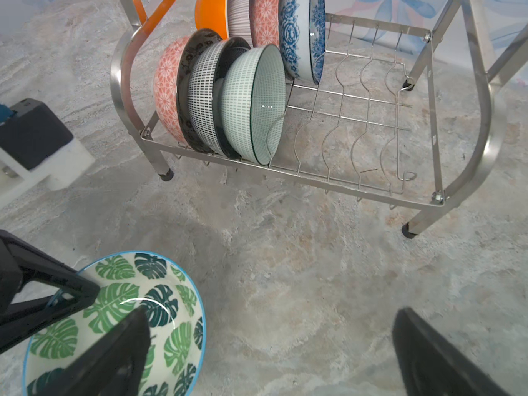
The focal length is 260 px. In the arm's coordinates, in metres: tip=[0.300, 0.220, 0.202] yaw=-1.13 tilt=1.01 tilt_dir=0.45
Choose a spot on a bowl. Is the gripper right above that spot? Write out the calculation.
Bowl: at (267, 95)
Where the gripper would land: (268, 332)
Offset right in the image ≈ -0.003 m
Offset up in the image ≈ 0.215 m
Image right, in the arm's axes = (cos(yaw), sin(yaw)) = (cos(-1.13), sin(-1.13)) = (0.427, -0.904)
Image up, in the arm's axes = (-sin(yaw), cos(yaw)) = (0.904, 0.427)
Move = offset right × image right + offset up × image up = -0.003 × (0.427, -0.904) + 0.215 × (0.904, 0.427) = (0.193, 0.095) m
Target = tip + move = (0.300, 0.220) + (0.193, 0.095) = (0.493, 0.315) m
Distance to move = √(0.193² + 0.095²) = 0.215 m
Lined up (within 0.02 m)? 0.215 ≥ 0.02, so no
